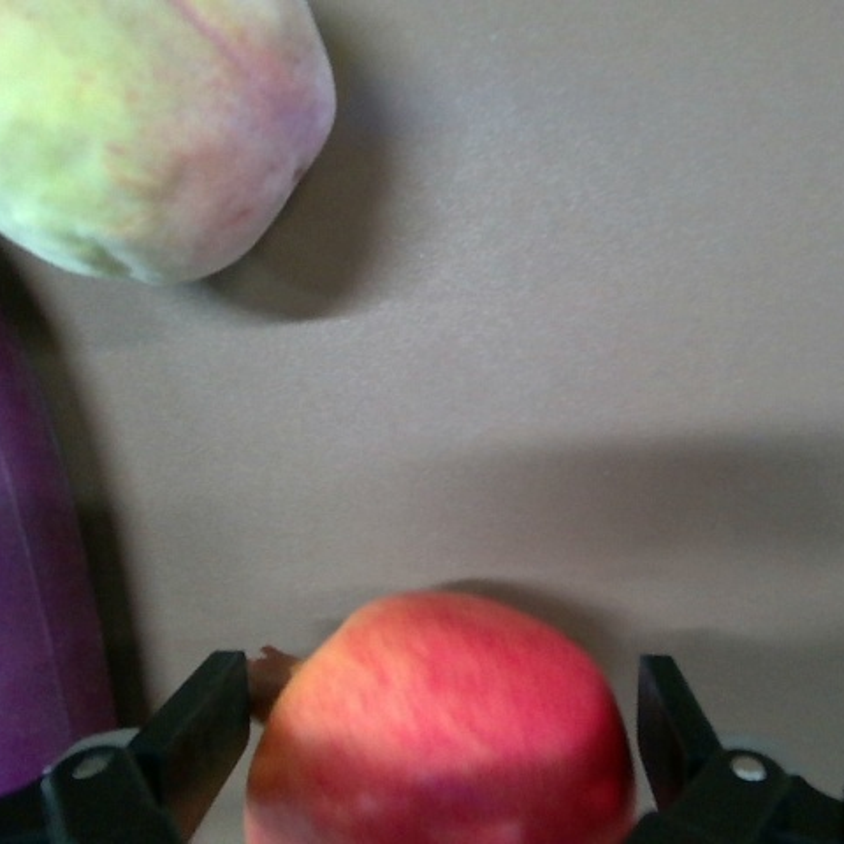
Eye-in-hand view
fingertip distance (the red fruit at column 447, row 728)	5 cm
